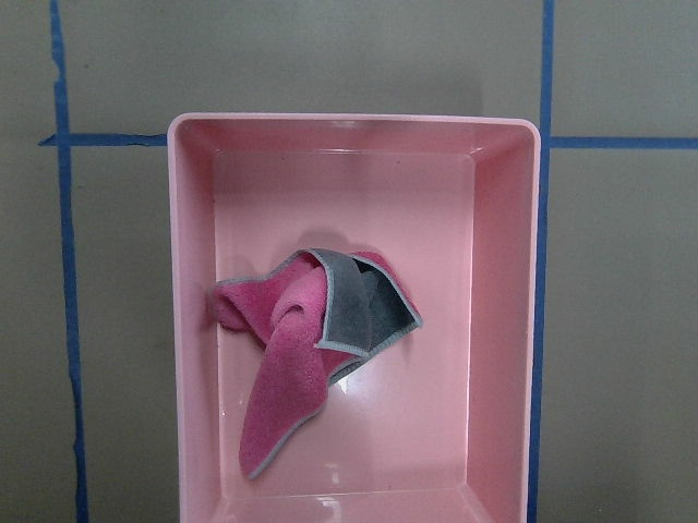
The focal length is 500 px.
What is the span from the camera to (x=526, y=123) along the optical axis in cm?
33.9

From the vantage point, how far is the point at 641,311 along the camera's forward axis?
0.470 meters

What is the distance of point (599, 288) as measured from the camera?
464 millimetres

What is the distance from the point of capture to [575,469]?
0.475 m

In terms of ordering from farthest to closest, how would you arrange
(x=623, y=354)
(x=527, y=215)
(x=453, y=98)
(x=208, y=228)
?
1. (x=623, y=354)
2. (x=453, y=98)
3. (x=208, y=228)
4. (x=527, y=215)

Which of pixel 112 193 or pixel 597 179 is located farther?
pixel 597 179

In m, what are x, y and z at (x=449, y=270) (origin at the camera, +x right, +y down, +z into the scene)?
(0.088, 0.010, 0.445)

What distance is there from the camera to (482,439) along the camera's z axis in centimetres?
42.6

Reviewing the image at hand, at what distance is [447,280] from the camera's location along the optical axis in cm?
44.5

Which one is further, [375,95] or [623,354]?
[623,354]

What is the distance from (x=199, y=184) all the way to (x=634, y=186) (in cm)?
38.1

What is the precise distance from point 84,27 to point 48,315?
23.5 centimetres

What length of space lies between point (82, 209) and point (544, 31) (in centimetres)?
42.1

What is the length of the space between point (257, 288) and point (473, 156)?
0.704ft

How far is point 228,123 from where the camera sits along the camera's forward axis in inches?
13.21

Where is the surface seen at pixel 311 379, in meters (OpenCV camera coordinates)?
(-0.029, 0.090, 0.377)

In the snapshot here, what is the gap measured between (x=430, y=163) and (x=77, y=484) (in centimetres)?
40.9

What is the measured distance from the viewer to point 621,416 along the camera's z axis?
0.476m

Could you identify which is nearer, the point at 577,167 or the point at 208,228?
the point at 208,228

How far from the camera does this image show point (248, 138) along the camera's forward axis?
383mm

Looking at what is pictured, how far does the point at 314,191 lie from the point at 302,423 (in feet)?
0.627

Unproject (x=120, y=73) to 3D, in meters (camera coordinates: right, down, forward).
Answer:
(-0.185, -0.150, 0.406)

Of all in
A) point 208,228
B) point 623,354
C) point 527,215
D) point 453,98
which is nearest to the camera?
point 527,215
